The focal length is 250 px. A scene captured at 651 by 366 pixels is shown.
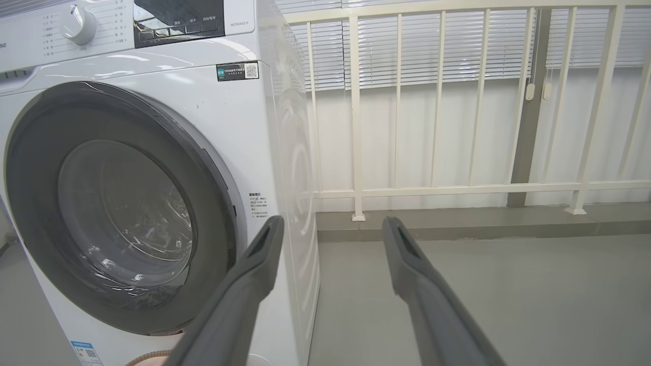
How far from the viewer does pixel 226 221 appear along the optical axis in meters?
0.412

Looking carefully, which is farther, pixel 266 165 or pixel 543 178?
pixel 543 178

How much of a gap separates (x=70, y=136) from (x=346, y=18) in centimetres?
115.8

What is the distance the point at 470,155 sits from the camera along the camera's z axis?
1354 mm

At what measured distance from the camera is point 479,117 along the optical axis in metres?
1.278

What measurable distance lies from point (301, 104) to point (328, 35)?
2.734 feet

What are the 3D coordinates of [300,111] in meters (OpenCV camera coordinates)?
(-0.060, -0.244, 0.683)

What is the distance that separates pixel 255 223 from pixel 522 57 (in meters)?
1.539

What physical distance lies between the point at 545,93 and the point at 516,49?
27.9 centimetres

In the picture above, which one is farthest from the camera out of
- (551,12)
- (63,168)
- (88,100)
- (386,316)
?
(551,12)

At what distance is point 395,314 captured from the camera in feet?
2.676

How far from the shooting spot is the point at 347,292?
0.937 metres

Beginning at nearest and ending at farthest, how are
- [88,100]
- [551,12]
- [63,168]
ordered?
[88,100], [63,168], [551,12]

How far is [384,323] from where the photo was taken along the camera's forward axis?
78.1 centimetres

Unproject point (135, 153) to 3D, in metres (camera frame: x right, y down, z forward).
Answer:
(-0.337, -0.084, 0.445)

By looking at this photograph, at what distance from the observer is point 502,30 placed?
116.9 centimetres

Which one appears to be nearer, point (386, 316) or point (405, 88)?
point (386, 316)

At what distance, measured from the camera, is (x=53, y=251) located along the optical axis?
49.1 centimetres

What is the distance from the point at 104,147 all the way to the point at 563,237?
5.809 feet

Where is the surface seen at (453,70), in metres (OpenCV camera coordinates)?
(0.661, -0.657, 1.249)

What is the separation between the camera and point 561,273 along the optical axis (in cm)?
92.4

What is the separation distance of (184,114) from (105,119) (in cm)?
12.1

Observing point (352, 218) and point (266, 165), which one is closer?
point (266, 165)
